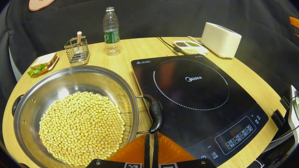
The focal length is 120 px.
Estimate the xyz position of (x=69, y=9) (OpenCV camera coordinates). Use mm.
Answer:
(-464, -486, 398)

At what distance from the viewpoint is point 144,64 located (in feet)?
1.00

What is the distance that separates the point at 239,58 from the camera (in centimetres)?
76.7

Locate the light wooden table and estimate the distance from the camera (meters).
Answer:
(134, 50), 0.498 meters

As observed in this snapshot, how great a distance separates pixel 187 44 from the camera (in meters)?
0.53

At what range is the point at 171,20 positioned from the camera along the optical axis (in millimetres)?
658

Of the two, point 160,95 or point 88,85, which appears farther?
point 88,85

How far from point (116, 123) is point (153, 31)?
69.2 cm

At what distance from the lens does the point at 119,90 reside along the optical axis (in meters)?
0.22

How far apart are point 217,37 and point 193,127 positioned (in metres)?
0.50

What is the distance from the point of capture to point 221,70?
30.1 cm

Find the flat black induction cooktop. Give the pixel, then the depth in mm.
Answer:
[195,100], 214 mm

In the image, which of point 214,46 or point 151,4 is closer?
point 214,46

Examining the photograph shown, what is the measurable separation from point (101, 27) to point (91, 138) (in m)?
0.67

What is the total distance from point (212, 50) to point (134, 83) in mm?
446

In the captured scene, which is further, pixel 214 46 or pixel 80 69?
pixel 214 46

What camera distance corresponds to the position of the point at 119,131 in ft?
0.63

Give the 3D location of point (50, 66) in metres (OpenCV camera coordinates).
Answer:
(-0.416, -0.081, 0.345)

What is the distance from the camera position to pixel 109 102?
0.787 ft
